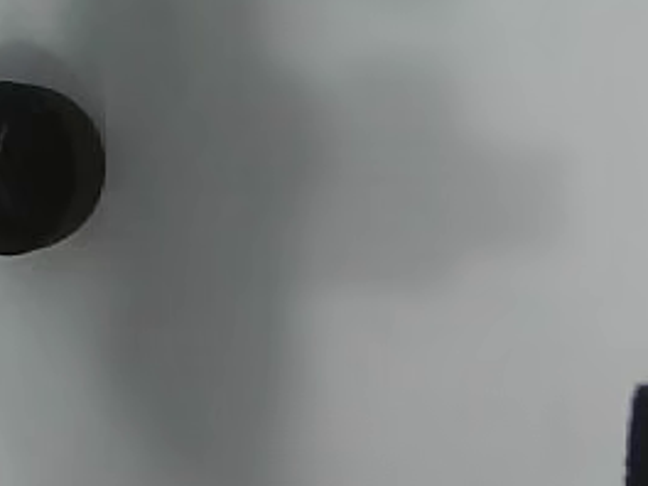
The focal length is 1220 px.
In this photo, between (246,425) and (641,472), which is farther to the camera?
(246,425)

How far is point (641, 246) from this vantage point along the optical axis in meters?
0.31

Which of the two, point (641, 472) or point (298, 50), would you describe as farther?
point (298, 50)

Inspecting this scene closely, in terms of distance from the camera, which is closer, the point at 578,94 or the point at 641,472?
the point at 641,472

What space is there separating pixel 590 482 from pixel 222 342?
103 mm

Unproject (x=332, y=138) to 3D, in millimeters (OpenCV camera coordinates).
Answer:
(2, -28, 329)

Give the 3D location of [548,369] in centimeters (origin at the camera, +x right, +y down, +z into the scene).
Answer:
(5.7, 3.2, 32.0)

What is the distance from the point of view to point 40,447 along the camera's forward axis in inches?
14.30

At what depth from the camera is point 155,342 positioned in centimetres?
34.9

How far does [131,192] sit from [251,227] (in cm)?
3.7

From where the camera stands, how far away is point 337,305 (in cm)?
33.3

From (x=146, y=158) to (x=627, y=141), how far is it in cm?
13.1

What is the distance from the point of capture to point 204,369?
1.135ft

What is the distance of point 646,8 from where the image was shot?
0.30m

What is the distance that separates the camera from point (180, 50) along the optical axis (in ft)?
1.11

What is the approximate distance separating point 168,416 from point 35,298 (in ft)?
0.17

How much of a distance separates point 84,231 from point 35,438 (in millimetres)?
63

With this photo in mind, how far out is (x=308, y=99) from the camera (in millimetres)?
330

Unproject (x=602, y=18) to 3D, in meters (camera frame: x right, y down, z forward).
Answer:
(0.069, -0.056, 0.306)

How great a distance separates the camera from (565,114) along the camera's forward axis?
0.31 m

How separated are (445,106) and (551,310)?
0.192 feet
